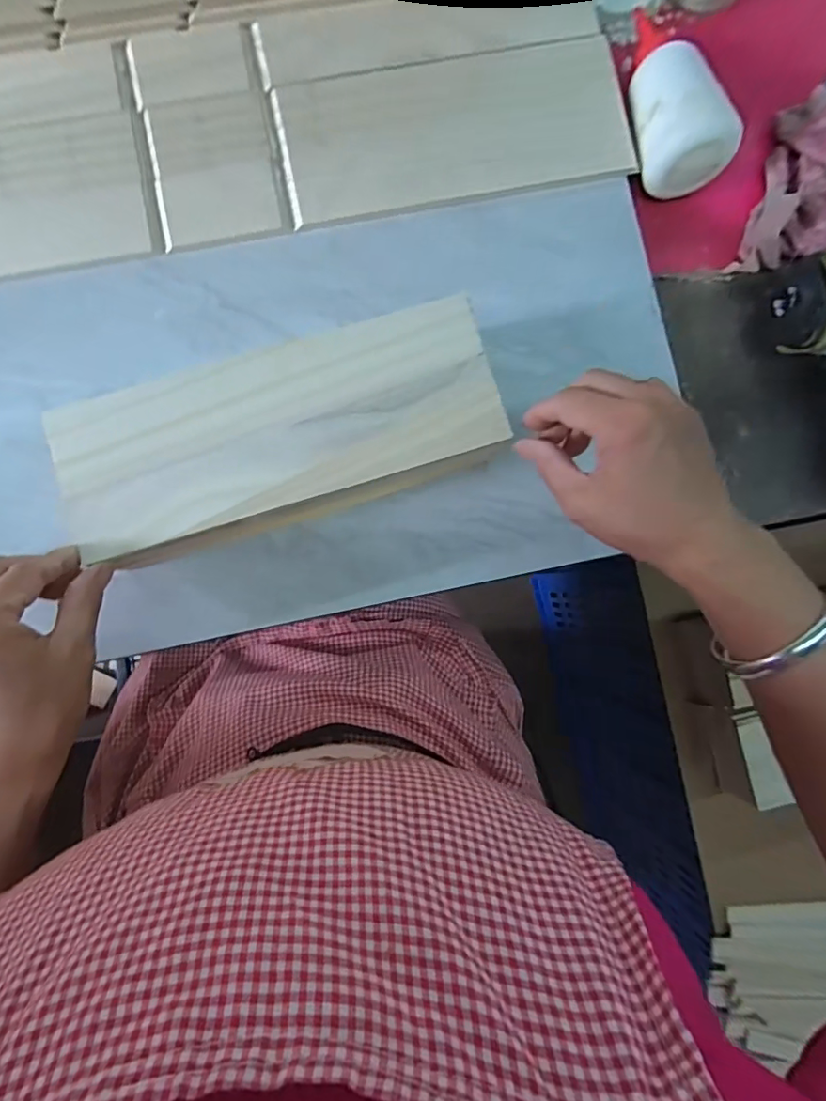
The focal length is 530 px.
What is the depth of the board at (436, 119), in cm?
41.4
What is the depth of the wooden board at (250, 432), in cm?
34.0
